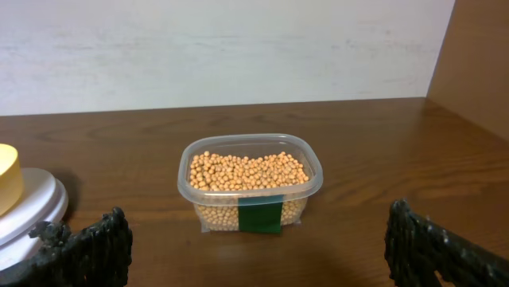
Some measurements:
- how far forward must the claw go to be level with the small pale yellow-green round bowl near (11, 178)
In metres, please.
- 0.156 m
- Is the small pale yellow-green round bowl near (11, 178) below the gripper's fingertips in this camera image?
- no
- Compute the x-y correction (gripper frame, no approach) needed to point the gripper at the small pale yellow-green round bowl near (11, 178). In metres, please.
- left 0.255 m; down 0.077 m
